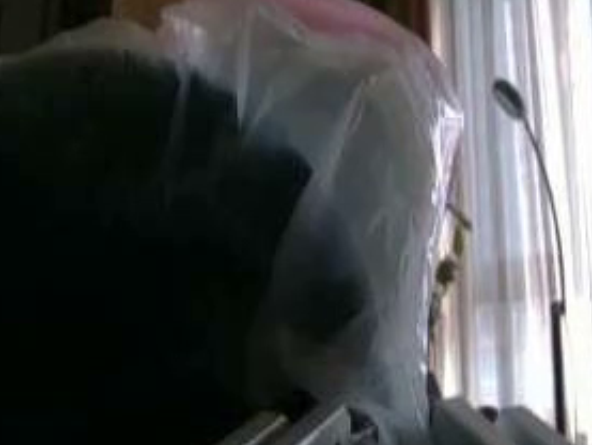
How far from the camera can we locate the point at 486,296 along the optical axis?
2721 millimetres

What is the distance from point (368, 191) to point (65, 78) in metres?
0.10

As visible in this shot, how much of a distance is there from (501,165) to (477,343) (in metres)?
0.54

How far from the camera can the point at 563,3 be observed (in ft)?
8.95

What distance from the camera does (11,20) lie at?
9.745ft

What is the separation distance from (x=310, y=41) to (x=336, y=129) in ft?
0.08

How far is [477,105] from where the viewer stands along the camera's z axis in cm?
282.1

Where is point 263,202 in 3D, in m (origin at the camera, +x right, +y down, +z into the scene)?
(-0.009, -0.005, 0.211)

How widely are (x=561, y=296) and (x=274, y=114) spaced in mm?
2484

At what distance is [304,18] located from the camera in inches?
9.36

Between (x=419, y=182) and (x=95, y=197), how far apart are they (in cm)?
10.2

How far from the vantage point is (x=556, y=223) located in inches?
96.65

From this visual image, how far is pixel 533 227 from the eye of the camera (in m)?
2.66

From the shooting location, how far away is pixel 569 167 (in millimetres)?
2610

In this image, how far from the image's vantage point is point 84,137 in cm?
19.8

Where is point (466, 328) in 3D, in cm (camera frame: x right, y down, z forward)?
(68.3, 31.3, 274.7)

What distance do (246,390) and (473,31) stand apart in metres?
2.91

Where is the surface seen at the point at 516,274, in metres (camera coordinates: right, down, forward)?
(0.859, 0.152, 2.669)
